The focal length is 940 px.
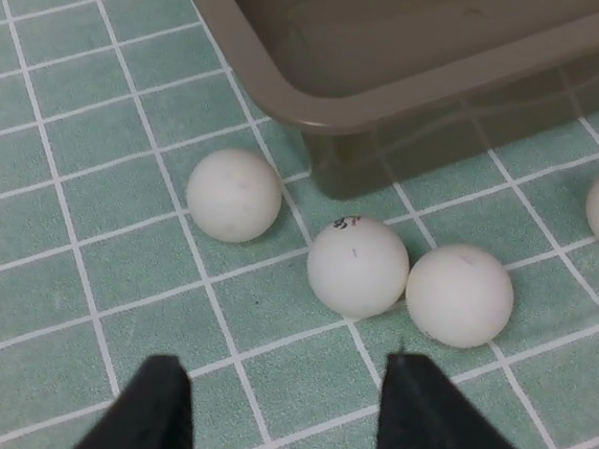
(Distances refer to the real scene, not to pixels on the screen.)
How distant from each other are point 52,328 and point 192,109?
0.132 metres

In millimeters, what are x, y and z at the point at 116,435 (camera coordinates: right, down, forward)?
(-18, 21, 93)

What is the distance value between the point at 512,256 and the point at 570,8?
0.163 meters

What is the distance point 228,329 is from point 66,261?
0.259 ft

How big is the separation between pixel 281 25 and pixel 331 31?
27 millimetres

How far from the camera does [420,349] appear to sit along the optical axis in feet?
1.225

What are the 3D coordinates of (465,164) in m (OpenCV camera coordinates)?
(0.075, -0.027, 0.429)

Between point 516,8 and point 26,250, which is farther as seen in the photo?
point 516,8

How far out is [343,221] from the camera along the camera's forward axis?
14.44 inches

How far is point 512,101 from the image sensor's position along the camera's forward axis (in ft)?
1.281

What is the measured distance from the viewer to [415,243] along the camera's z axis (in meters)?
0.403

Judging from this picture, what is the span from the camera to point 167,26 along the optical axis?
0.491 m

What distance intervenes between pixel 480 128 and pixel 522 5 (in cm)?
12.1

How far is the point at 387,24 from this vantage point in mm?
485

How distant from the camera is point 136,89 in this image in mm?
464

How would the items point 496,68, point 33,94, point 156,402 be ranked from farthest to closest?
point 33,94 > point 496,68 > point 156,402

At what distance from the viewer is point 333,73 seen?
1.518 feet

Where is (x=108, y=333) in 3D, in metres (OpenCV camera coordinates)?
(-0.077, 0.044, 0.379)

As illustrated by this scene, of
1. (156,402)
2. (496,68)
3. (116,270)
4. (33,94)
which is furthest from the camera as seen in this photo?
(33,94)

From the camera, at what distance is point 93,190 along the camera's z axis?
424mm

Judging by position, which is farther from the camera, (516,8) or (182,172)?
(516,8)

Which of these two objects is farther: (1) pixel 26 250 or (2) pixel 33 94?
(2) pixel 33 94

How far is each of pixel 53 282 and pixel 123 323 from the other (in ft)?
0.124
